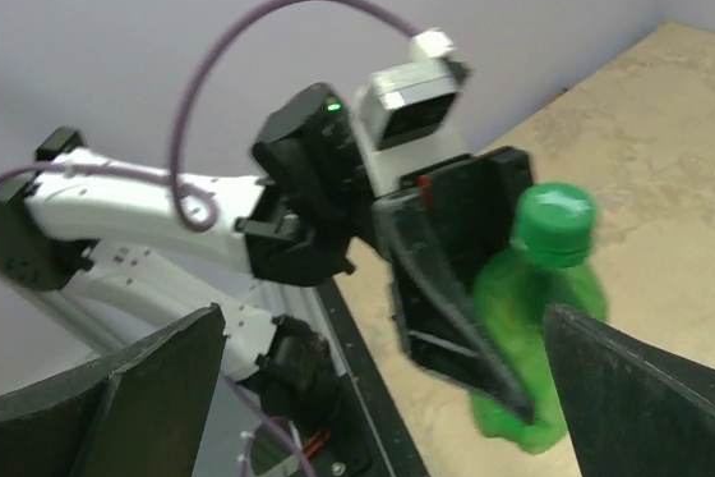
Operator: Does the green cap at (556, 207) lie left or right of the jaws?
Robot: right
Operator: How far would my fingertips travel in a straight line to get to the green bottle at (522, 290)?
Robot: 12 cm
Operator: If the end effector travels 3 cm straight along where it's pointed, does it stop short of the green cap at (556, 207)? (yes/no)
Robot: yes
